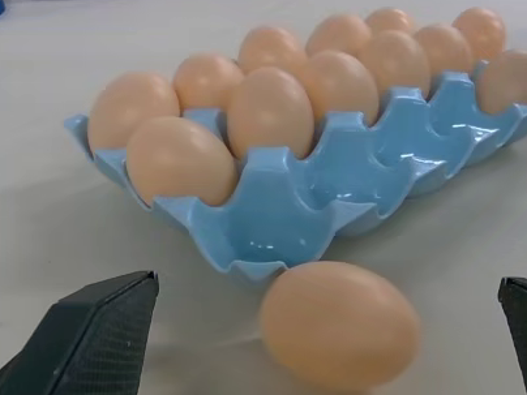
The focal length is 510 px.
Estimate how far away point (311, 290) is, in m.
0.146
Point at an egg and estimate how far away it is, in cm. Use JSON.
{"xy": [338, 325], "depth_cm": 14.0}
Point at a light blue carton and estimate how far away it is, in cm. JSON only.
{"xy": [288, 205], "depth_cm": 19.3}
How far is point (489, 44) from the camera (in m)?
0.300
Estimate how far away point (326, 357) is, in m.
0.141
